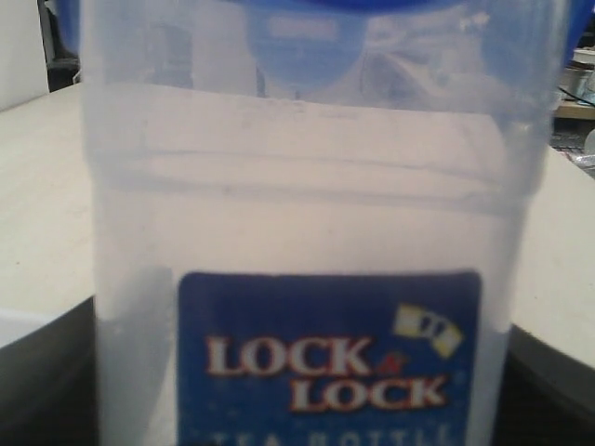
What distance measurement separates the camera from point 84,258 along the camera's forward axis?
0.287m

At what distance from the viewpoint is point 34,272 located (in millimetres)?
271

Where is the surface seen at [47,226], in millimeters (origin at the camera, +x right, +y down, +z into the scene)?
(-171, 17, 320)

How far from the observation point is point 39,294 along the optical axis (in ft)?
0.831

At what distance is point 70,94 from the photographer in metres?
0.670

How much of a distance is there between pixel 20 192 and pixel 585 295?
41.4 centimetres

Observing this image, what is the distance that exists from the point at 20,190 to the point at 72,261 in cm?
12.9

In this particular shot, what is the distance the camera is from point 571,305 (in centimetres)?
28.6

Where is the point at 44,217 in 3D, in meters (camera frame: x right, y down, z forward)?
(-0.180, 0.011, 0.330)

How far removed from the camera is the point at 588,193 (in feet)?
1.485

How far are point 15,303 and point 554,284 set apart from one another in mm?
326

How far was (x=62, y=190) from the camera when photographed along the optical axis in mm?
374

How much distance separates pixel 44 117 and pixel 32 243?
0.322m

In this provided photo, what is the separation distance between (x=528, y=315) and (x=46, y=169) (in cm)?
39.8

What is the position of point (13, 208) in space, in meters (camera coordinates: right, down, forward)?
(-0.209, 0.005, 0.342)

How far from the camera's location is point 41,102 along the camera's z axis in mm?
622

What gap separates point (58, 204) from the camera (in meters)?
0.349
